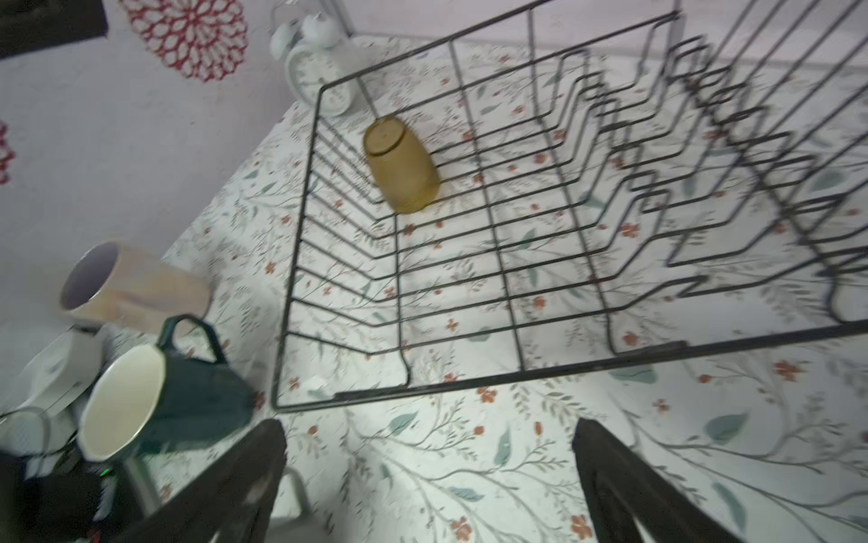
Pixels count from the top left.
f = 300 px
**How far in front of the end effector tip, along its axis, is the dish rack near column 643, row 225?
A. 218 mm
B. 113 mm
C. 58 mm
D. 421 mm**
A

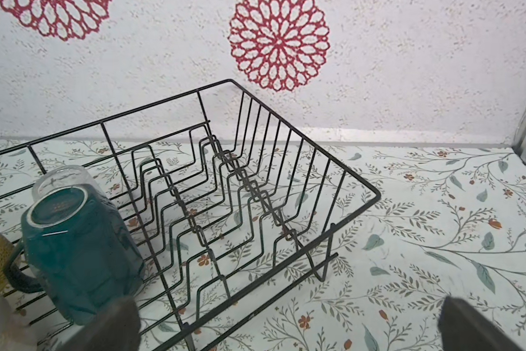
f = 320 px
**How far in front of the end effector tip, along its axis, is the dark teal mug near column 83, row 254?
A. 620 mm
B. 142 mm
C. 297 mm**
B

